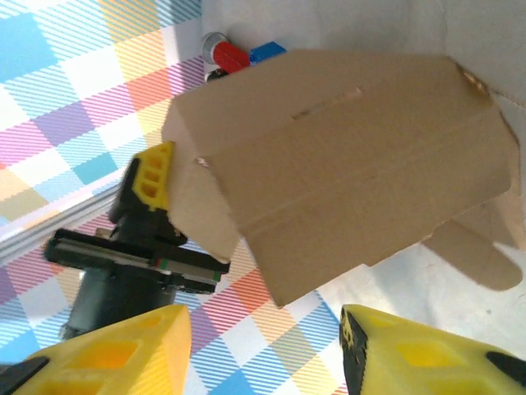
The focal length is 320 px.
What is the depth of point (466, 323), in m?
0.40
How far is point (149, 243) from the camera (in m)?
0.18
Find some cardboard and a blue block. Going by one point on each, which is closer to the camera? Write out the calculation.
Cardboard: pixel (331, 158), depth ≈ 15.9 cm
Blue block: pixel (269, 49), depth ≈ 42.9 cm
Compare the depths: 15.9 < 42.9
Answer: cardboard
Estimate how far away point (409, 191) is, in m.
0.17
